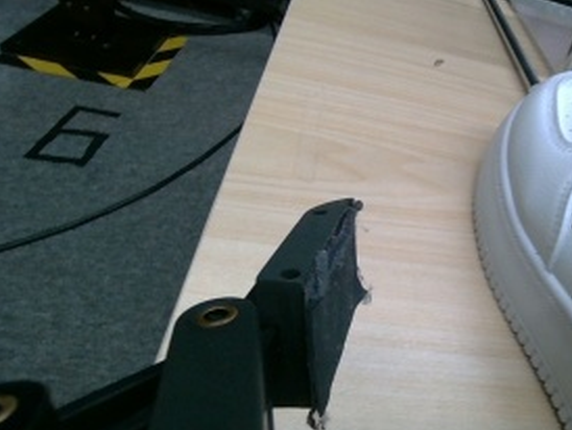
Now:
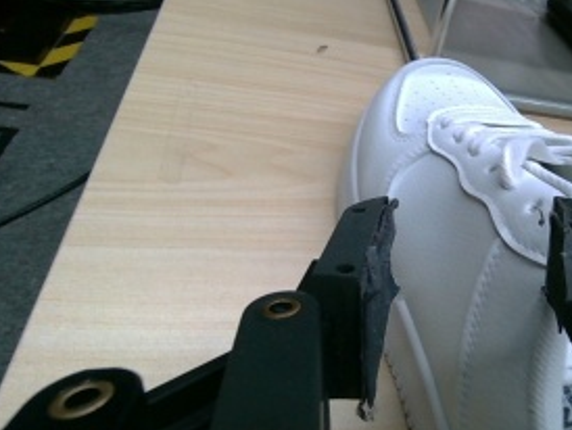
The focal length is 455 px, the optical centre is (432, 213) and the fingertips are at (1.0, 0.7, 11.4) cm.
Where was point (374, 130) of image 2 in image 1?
[532, 139]
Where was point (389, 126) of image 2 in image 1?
[552, 135]
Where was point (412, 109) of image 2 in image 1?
out of view
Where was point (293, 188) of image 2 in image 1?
[427, 198]
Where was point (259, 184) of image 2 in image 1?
[393, 191]
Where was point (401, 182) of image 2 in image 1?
out of view
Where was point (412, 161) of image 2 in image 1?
out of view
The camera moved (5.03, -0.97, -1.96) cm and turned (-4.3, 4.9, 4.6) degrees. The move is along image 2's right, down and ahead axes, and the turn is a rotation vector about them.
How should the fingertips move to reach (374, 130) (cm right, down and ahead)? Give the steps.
Match in image 1: (532, 139)
Lens distortion: small
With the camera's turn undone = (532, 139) rotated by (4.3, -4.9, -4.6) degrees = (486, 99)
Shift in x = 486 - 374 = 112 px
Pixels from centre = 486 - 432 = 54 px
Depth = (focal length * move right - pixels from centre * move ahead) / shift = (455 * 5.03 - 54 * (-1.96)) / 112 = (2288.65 - (-105.84)) / 112 = 2394.49 / 112 = 21.4 cm
Right of the camera = (x - centre x) * depth / focal length = (374 - 432) * 21.4 / 455 = -2.7 cm
Down from the camera = (y - centre y) * depth / focal length = (130 - 213) * 21.4 / 455 = -3.9 cm
From the fingertips = (right, down, depth) - fingertips = (-2.7, -3.9, 21.4) - (1.0, 0.7, 11.4) = (-3.7, -4.6, 10.0) cm
Between the fingers? no
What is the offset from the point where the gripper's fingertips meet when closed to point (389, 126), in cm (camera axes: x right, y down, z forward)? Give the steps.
Match in image 1: (552, 135)
Lens distortion: small
With the camera's turn undone = (552, 135) rotated by (4.3, -4.9, -4.6) degrees = (505, 93)
Shift in x = 505 - 389 = 116 px
Pixels from centre = 505 - 432 = 73 px
Depth = (focal length * move right - pixels from centre * move ahead) / shift = (455 * 5.03 - 73 * (-1.96)) / 116 = (2288.65 - (-143.08)) / 116 = 2431.73 / 116 = 21.0 cm
Right of the camera = (x - centre x) * depth / focal length = (389 - 432) * 21.0 / 455 = -2.0 cm
Down from the camera = (y - centre y) * depth / focal length = (126 - 213) * 21.0 / 455 = -4.0 cm
From the fingertips = (right, down, depth) - fingertips = (-2.0, -4.0, 21.0) - (1.0, 0.7, 11.4) = (-3.0, -4.7, 9.6) cm
Between the fingers? no
